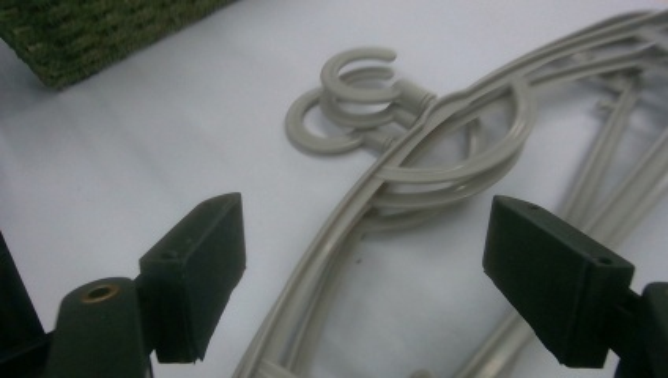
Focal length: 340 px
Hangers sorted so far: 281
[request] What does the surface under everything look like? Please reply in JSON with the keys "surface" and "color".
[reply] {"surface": "plain, flat surface", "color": "white"}
[request] I'd like the distance from the camera to the green basket near <95, 37>. Measure in cm. Reply in plain English.
[reply] Seen from the camera, the green basket near <95, 37> lies at a depth of 26.9 centimeters.
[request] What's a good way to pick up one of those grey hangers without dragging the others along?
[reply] Grip one hanger by its hook and lift it slowly, easing it free of the others.
[request] How far off is the point at <194, 166> from whoever took this picture (cm)? Reply in plain English.
[reply] The depth of the point at <194, 166> is 22.4 centimeters.
[request] depth from camera for the point at <222, 54>
Measure in cm. Reply in plain English.
[reply] From where the picture was taken, the point at <222, 54> is about 28.8 centimeters away.
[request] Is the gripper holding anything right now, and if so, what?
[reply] Nothing, its jaws are open
[request] Where along the depth axis is the hooks near <347, 101>, counting from the camera (cm)? Reply in plain English.
[reply] The hooks near <347, 101> have a depth from the camera of 22.7 centimeters.
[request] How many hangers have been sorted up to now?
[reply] So far, 281 hangers have been sorted.
